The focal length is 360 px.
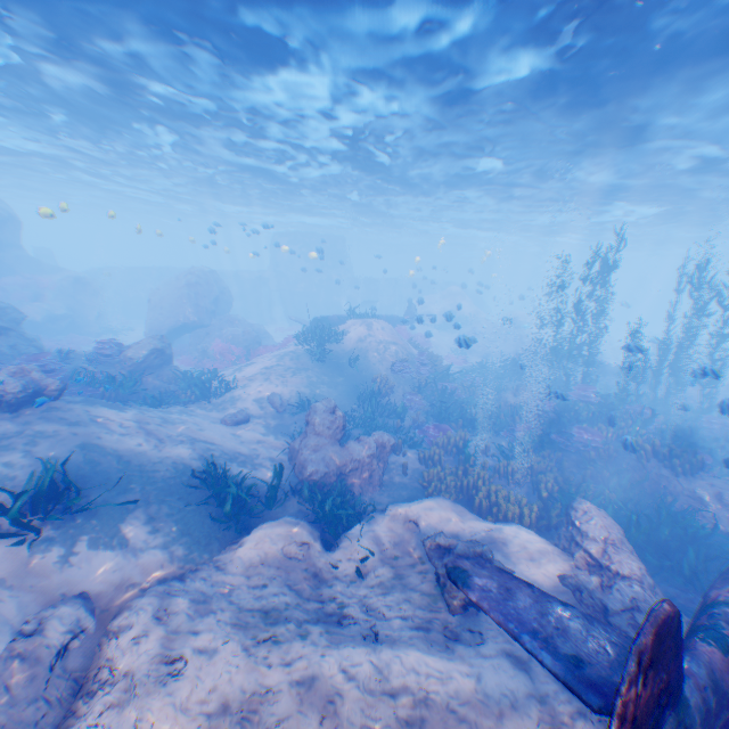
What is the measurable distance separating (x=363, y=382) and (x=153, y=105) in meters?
15.6

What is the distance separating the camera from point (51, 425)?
8.55 meters

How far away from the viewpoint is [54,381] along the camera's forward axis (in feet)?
31.6

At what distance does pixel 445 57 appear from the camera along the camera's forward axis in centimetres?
1115

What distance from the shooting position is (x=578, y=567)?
23.7 ft

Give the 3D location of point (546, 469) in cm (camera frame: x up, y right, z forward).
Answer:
(-353, 609, 1222)

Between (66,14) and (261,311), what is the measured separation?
3134 cm

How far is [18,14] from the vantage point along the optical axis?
1066 cm

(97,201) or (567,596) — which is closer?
(567,596)

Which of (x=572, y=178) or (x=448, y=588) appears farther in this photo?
(x=572, y=178)

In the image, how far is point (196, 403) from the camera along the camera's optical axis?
1512 cm

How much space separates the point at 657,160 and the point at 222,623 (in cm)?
2491

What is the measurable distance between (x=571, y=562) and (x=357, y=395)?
10401 millimetres

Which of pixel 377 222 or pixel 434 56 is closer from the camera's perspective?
pixel 434 56

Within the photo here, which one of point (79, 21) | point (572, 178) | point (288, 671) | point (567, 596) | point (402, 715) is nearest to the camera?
point (402, 715)

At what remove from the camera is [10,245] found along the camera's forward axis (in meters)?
28.1

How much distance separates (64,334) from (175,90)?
21.6 metres

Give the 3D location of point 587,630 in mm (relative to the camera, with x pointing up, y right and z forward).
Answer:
(-3229, 2704, 4426)

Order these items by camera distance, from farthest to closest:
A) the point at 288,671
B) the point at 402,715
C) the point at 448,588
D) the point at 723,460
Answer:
the point at 723,460, the point at 448,588, the point at 288,671, the point at 402,715

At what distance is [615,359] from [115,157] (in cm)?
4586

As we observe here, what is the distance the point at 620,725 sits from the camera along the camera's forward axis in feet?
8.02

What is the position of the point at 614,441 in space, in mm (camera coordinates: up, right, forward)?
(-2900, 9432, 13750)

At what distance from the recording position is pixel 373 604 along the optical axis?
6.44 m
